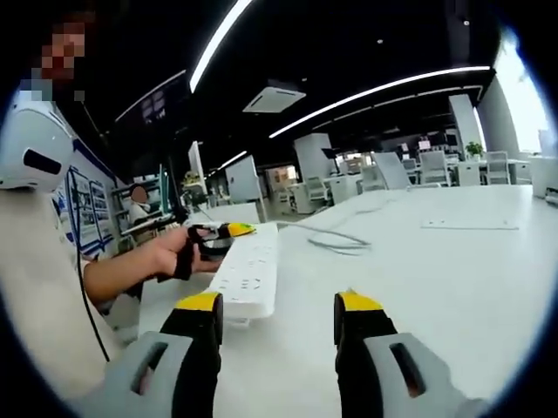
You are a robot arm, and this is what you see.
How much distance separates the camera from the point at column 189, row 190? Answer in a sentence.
It's roughly 311.0 cm from the lens.
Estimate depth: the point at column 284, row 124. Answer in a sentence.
The depth is 470.1 cm.
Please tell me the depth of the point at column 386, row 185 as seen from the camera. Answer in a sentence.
The camera is 110.0 cm from the point at column 386, row 185.
